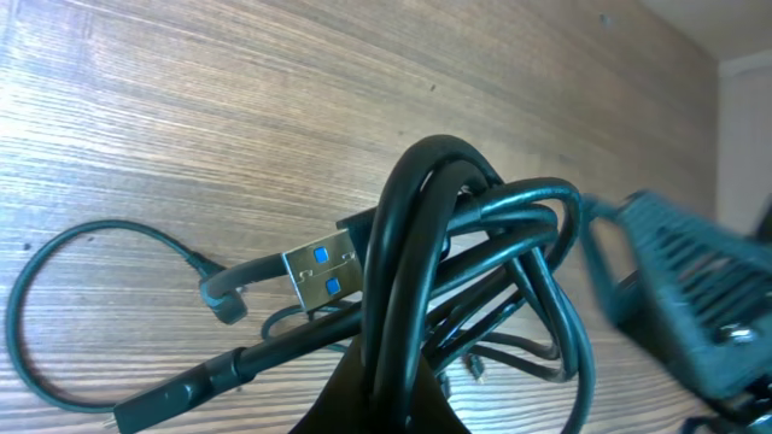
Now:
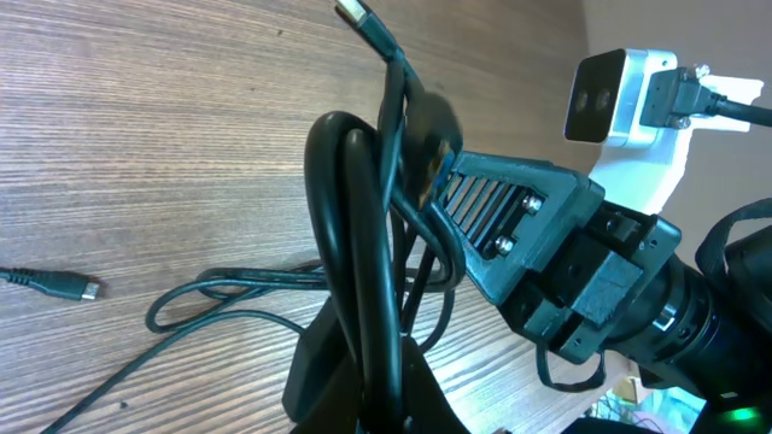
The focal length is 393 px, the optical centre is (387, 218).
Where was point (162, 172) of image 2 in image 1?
[315, 192]
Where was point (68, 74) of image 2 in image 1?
[268, 99]
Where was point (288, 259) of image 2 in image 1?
hidden
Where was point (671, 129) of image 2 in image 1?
out of view
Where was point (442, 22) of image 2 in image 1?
[574, 98]
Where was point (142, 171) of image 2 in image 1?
[301, 189]
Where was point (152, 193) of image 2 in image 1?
[304, 208]
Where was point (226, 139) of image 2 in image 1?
[370, 173]
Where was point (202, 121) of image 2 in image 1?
[355, 154]
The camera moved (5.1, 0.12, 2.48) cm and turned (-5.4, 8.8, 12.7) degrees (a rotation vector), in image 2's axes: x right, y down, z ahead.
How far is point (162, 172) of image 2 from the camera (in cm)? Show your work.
In image 1: (315, 192)
Lens distortion: small
With the camera's turn undone = (315, 192) rotated by (5.4, -8.8, -12.7) degrees = (241, 177)
Shift in x = 241 - 162 = 79 px
Pixels from centre = 241 - 387 = -146 px
Depth = (focal length * move right - pixels from centre * move ahead) / shift = (393 * 5.1 - (-146) * 2.48) / 79 = (2004.3 - (-362.08)) / 79 = 2366.38 / 79 = 30.0 cm
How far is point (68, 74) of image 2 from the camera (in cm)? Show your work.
In image 1: (268, 99)
Lens distortion: small
With the camera's turn undone = (268, 99) rotated by (5.4, -8.8, -12.7) degrees = (163, 87)
Shift in x = 163 - 68 = 95 px
Pixels from centre = 163 - 387 = -224 px
Depth = (focal length * move right - pixels from centre * move ahead) / shift = (393 * 5.1 - (-224) * 2.48) / 95 = (2004.3 - (-555.52)) / 95 = 2559.82 / 95 = 26.9 cm
